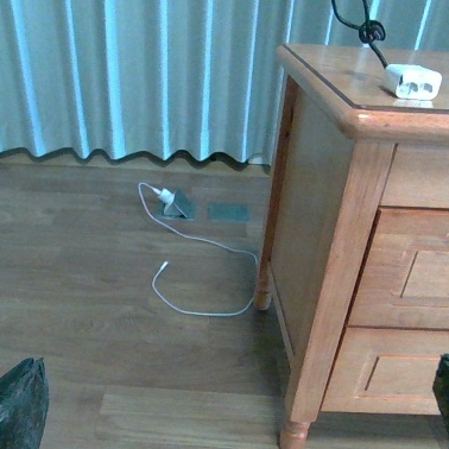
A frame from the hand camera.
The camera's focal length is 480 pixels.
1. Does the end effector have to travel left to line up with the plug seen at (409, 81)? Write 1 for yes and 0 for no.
0
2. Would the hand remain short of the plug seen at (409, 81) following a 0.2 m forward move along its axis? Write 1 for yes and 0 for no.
1
